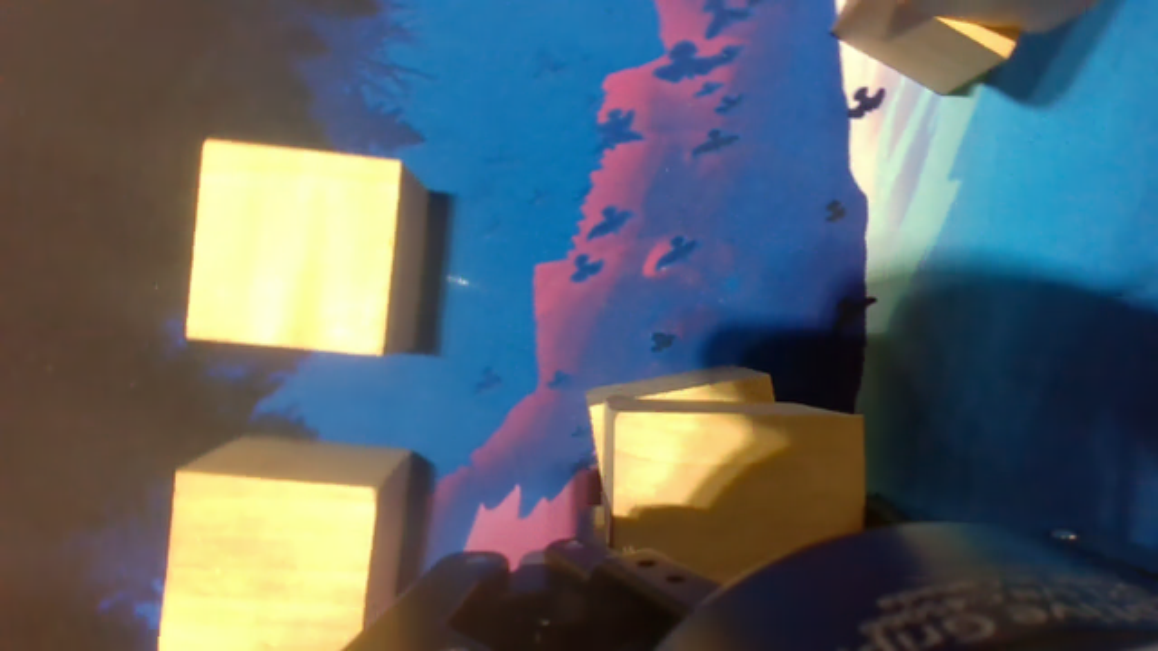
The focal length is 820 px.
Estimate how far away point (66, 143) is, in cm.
29.9
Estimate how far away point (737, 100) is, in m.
0.31
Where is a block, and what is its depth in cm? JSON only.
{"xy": [312, 216], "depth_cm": 24.8}
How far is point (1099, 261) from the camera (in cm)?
32.0
